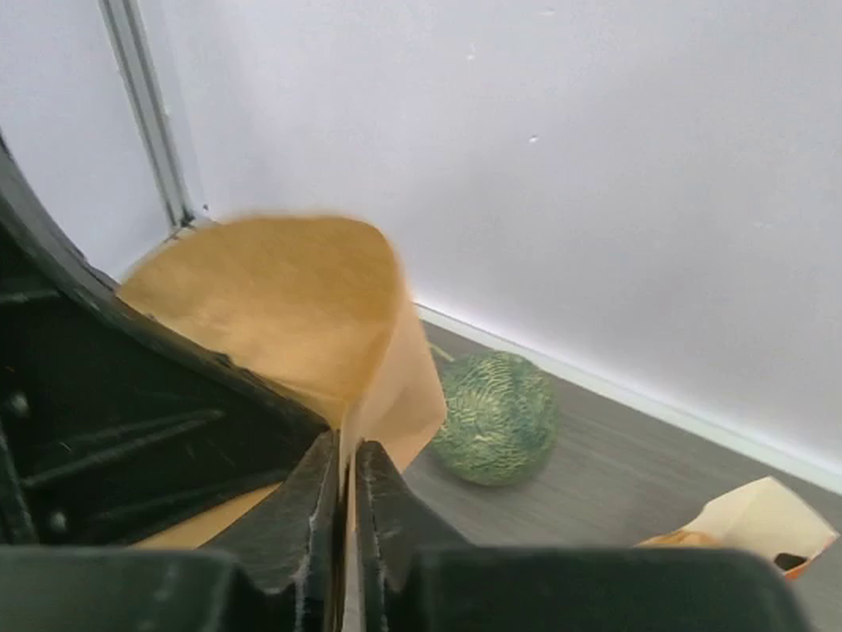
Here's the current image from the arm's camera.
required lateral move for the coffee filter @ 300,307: left
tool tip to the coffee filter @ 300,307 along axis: 0.036 m
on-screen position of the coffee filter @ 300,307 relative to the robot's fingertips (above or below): above
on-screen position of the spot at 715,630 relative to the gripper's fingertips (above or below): below
